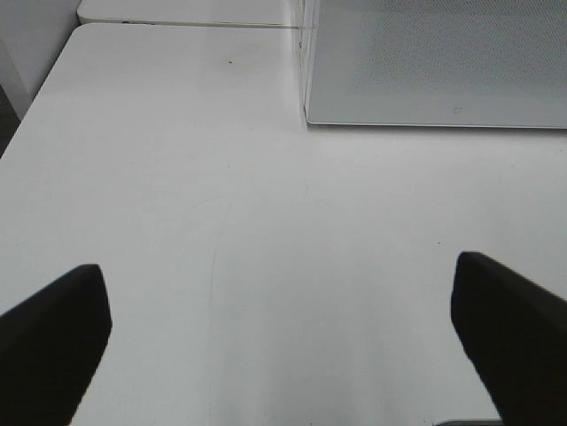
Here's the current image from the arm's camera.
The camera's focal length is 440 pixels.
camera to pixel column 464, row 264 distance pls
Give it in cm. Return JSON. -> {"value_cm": 11.5}
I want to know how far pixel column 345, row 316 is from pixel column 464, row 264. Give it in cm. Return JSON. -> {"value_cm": 27.7}
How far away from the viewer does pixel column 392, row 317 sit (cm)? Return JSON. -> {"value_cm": 37.9}
